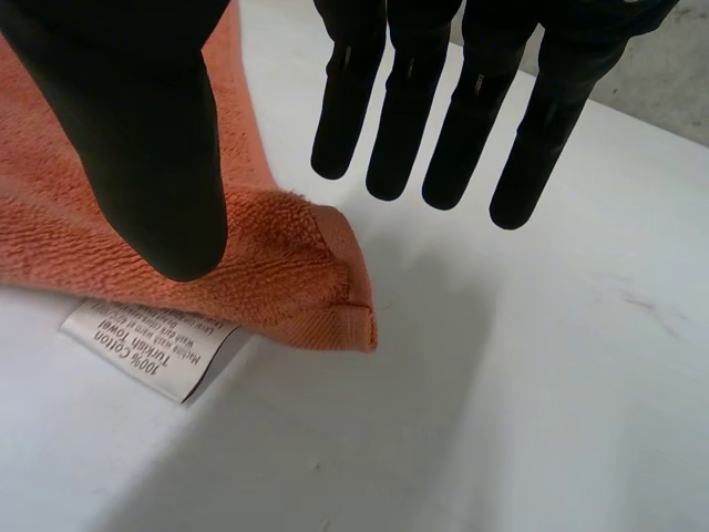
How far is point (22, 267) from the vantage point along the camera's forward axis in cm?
16.3

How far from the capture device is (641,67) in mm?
485

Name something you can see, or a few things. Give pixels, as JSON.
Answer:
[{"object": "label", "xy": [150, 345]}]
